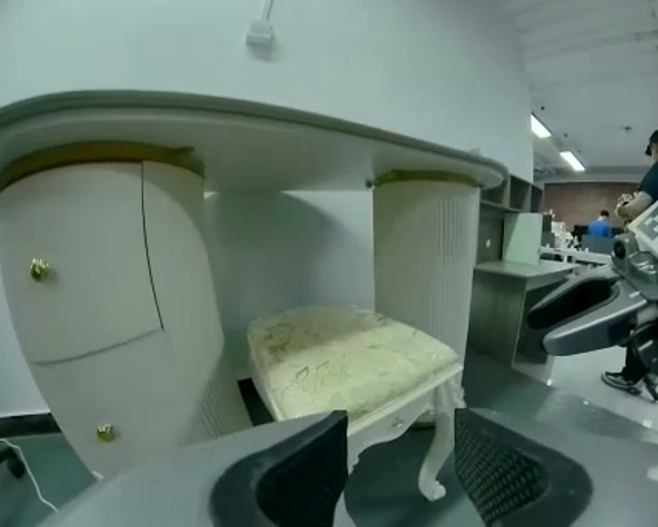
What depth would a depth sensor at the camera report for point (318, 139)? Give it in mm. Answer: 346 millimeters
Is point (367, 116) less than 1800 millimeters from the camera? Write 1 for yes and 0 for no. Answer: 1
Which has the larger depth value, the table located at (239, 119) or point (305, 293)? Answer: point (305, 293)
